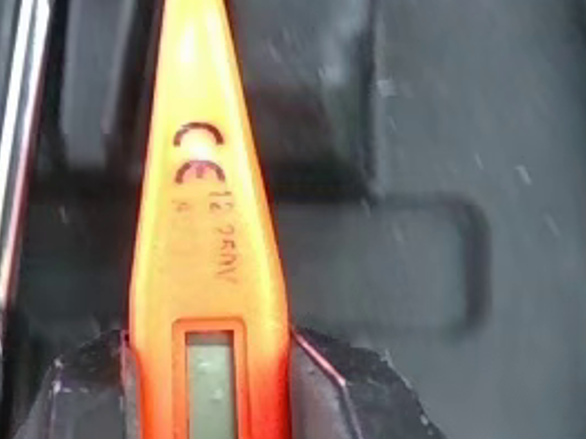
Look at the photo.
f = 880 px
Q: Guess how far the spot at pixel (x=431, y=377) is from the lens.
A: roughly 113 mm
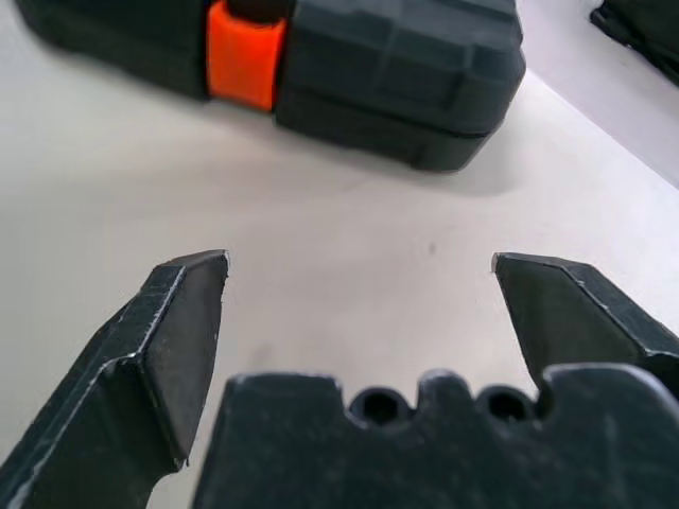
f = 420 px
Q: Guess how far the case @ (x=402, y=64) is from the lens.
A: roughly 169 mm
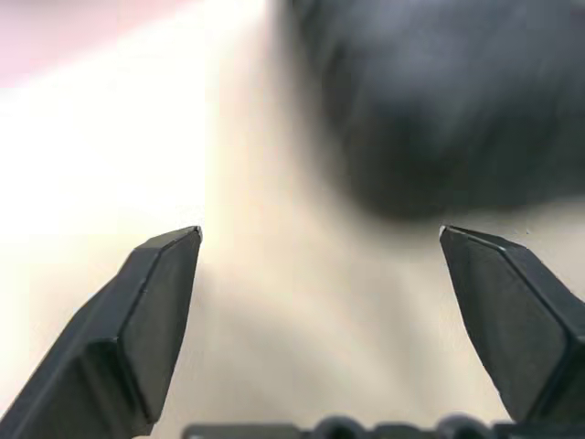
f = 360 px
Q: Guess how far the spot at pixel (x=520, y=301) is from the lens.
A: roughly 68 mm
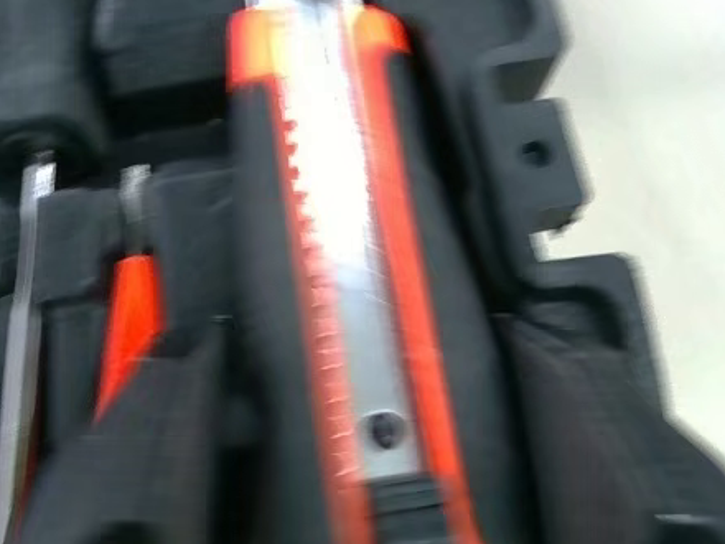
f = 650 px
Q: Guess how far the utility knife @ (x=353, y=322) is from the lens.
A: roughly 93 mm
